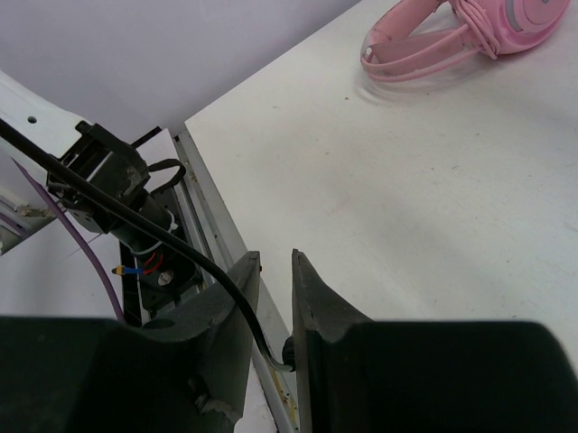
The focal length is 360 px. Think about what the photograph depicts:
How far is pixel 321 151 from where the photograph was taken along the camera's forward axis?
0.42 metres

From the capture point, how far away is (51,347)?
32mm

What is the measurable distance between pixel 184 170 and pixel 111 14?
0.30 metres

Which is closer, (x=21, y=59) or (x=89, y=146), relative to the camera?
(x=89, y=146)

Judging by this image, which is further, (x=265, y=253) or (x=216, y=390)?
(x=265, y=253)

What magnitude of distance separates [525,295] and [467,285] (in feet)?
0.11

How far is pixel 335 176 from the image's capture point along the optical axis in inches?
14.90

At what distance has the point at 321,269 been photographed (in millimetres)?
311

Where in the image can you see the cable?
(181, 248)

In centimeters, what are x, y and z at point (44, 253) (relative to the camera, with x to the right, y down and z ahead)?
(-39.3, 5.0, 56.3)

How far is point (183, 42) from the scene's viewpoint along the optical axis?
603 millimetres

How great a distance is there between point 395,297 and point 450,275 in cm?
4.3

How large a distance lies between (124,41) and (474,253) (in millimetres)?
600

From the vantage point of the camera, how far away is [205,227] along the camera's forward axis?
436mm

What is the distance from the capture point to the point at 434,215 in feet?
0.97

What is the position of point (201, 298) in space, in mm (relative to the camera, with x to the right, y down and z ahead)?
(-23, 20, 95)

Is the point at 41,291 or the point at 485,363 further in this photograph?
the point at 41,291

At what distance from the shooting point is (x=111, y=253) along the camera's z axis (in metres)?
0.48
